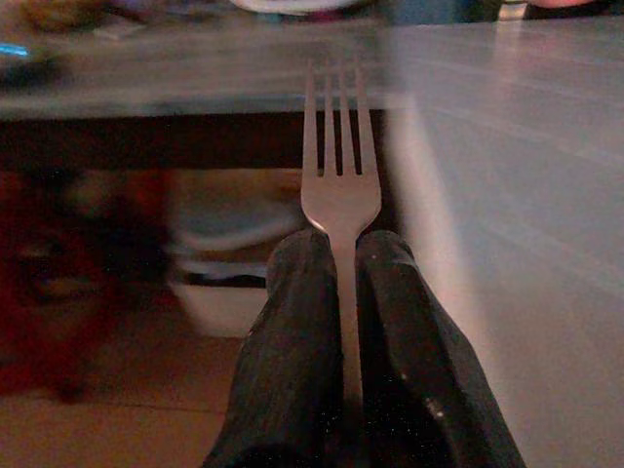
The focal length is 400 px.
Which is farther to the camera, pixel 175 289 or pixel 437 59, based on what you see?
pixel 175 289

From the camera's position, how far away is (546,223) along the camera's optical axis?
179 mm

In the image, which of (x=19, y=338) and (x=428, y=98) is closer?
(x=428, y=98)

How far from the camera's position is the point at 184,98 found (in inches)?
14.83

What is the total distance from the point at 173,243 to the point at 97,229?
0.286m

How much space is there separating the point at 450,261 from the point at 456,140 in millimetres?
128

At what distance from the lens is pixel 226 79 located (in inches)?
16.23

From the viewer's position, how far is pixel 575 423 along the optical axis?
104 millimetres

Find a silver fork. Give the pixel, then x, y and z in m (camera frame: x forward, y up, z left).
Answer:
(340,190), at (0.112, 0.011, -0.008)

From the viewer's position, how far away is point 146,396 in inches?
33.75

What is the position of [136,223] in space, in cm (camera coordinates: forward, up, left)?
(101.8, 1.3, 45.9)

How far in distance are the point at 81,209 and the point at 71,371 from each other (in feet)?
1.257

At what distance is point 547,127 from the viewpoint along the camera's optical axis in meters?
0.274

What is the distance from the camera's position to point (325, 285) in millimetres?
70

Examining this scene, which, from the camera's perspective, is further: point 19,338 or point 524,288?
point 19,338

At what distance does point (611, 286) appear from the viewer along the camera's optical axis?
14.6 centimetres

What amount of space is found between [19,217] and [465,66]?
89.1 cm

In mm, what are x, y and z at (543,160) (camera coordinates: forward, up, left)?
(232, 41, -138)
